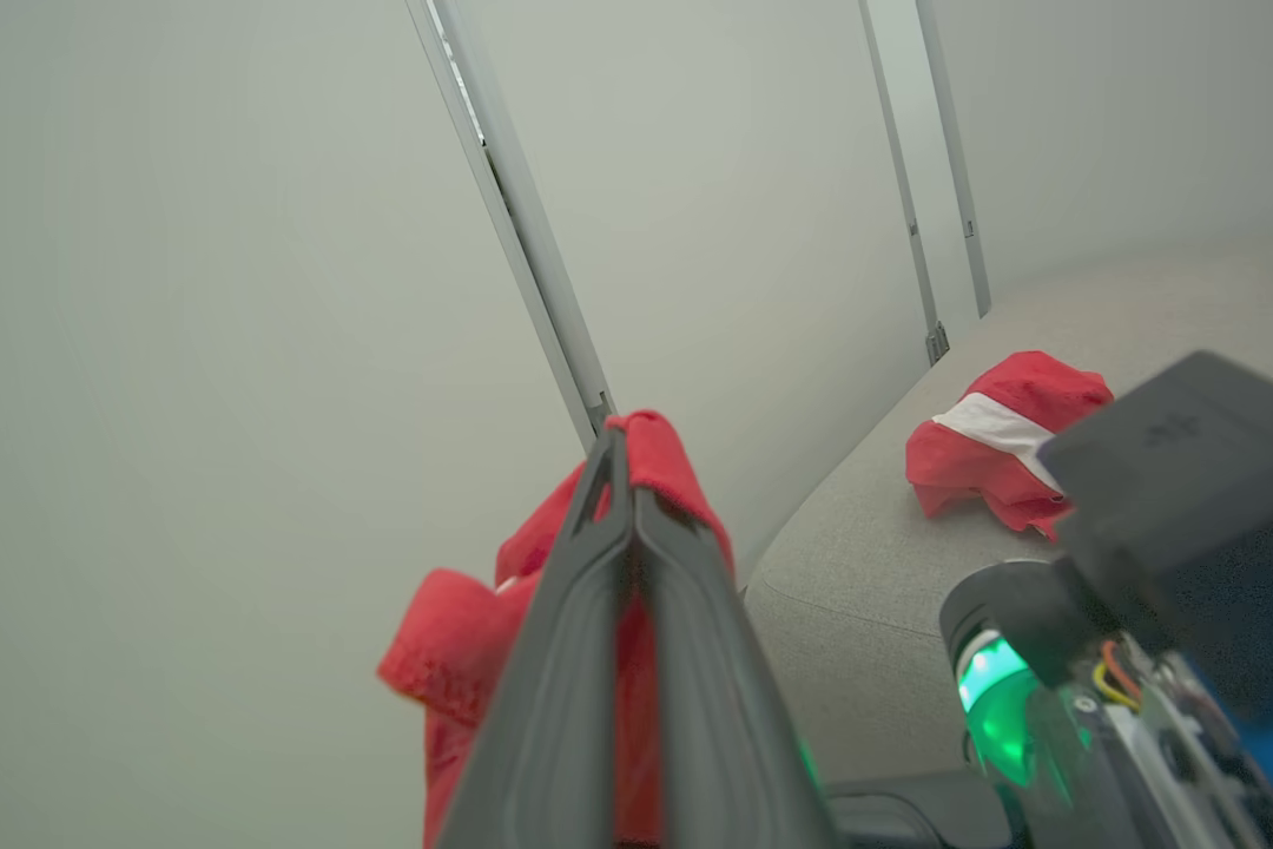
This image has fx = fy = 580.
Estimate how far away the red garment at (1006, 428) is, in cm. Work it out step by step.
True size ≈ 12.3 cm
Endpoints: (980, 495), (1036, 352)
Size in the image = √((1036 - 980)² + (495 - 352)²) = 154 px
Distance = focal length · true size / size in the image = 580 · 12.3 / 154 = 46.3 cm
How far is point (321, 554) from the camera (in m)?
0.539
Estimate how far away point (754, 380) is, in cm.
102.2
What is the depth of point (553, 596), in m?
0.066
